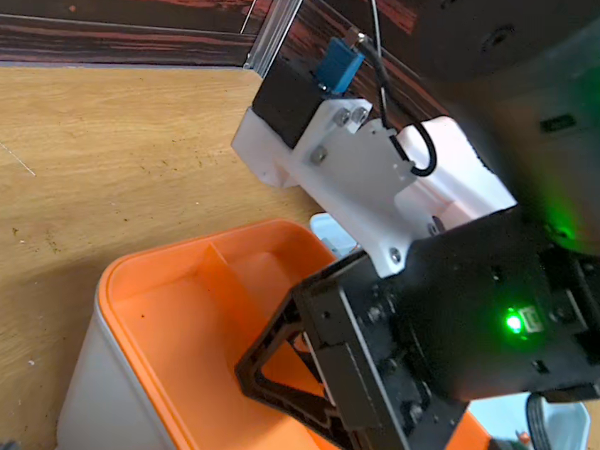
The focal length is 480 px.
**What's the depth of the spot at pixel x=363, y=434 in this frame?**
About 170 mm

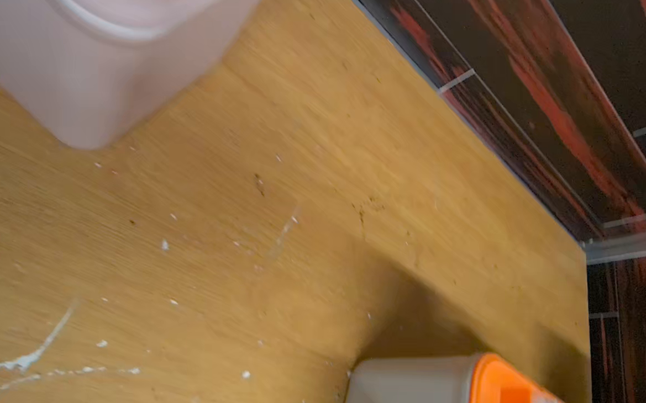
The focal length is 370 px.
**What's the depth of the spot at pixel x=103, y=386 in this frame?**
About 214 mm

